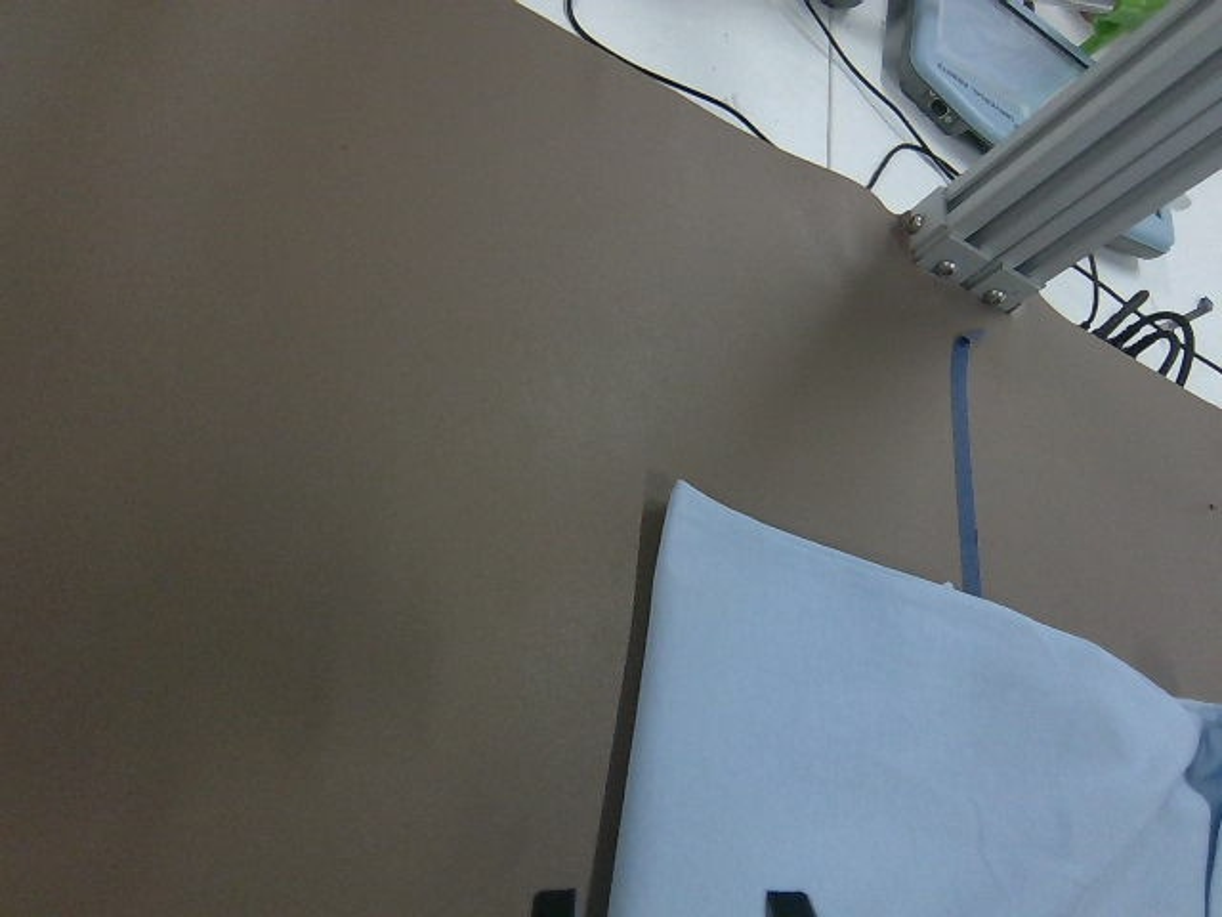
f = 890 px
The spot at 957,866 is 0mm above the table.
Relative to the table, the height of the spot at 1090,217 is 66mm.
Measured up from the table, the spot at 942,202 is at 27mm.
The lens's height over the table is 234mm.
